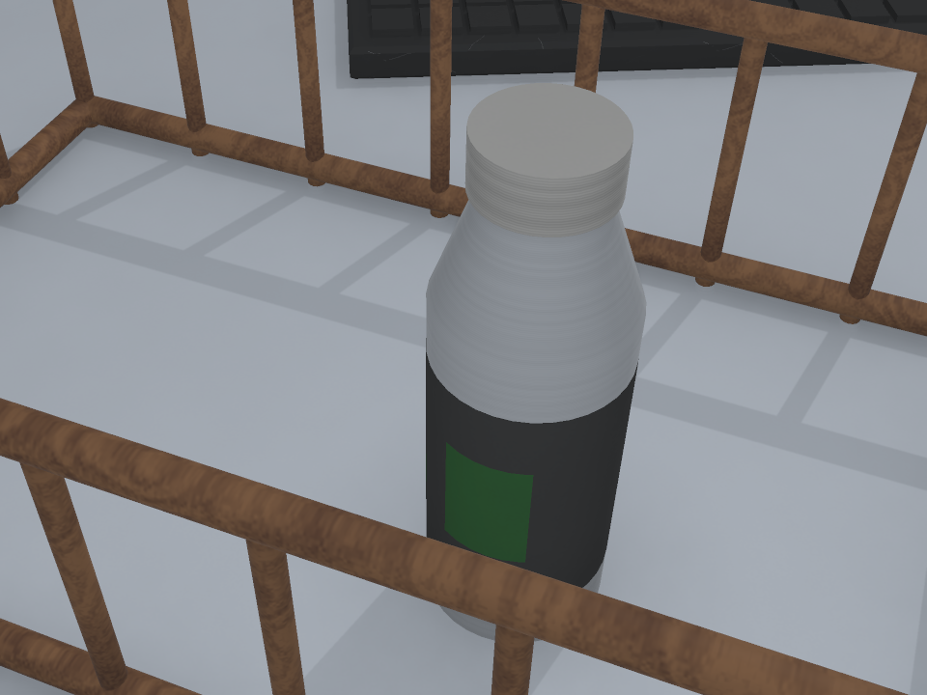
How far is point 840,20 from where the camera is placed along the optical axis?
0.321 meters

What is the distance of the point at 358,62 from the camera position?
1.537 feet

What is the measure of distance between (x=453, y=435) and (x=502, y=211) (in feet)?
0.188

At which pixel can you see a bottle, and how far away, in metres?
(534, 338), 0.228 metres

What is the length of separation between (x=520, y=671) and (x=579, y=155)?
0.089 m

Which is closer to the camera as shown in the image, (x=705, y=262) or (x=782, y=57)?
(x=705, y=262)

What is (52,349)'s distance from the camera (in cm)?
36.6

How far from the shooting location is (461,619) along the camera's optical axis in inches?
11.72

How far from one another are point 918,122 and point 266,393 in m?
0.197

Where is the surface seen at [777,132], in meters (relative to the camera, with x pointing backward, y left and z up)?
(-0.455, -0.117, 0.080)

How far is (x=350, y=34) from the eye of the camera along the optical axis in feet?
1.559

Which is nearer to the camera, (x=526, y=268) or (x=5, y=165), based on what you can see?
(x=526, y=268)

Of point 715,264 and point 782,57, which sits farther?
point 782,57

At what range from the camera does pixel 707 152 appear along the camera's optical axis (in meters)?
0.445

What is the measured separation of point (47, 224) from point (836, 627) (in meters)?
0.278

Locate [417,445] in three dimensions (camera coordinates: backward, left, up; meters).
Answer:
(-0.342, 0.013, -0.027)

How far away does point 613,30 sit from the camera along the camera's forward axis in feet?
1.571

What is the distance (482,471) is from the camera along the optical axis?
10.04 inches
